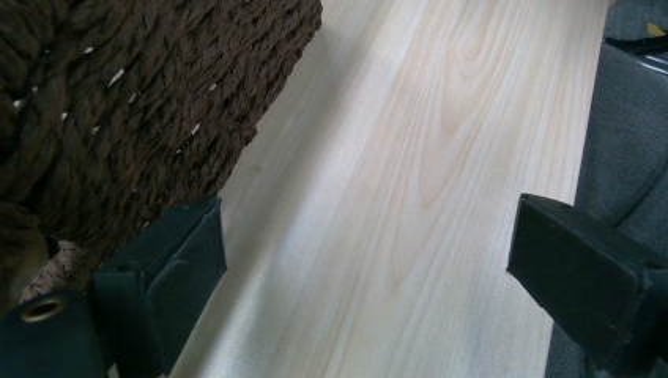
Input: Is it more than 5.8 cm from the camera to the spot at pixel x=435, y=336?
Output: yes
Input: Is it more than 10 cm from the camera to the spot at pixel x=290, y=87?
Output: yes
Input: Is it more than 20 cm from the camera to the spot at pixel x=423, y=285?
Output: no
Input: Is it more than 20 cm from the camera to the spot at pixel x=167, y=59?
Output: no
Input: Is it more than 30 cm from the camera to the spot at pixel x=393, y=320?
Output: no
Input: Is it more than 20 cm from the camera to the spot at pixel x=445, y=320?
Output: no
Input: From the spot at pixel x=435, y=336, how far is the spot at pixel x=290, y=87? Use a full sentence.
Output: The distance separating the spot at pixel x=435, y=336 and the spot at pixel x=290, y=87 is roughly 13.4 cm.
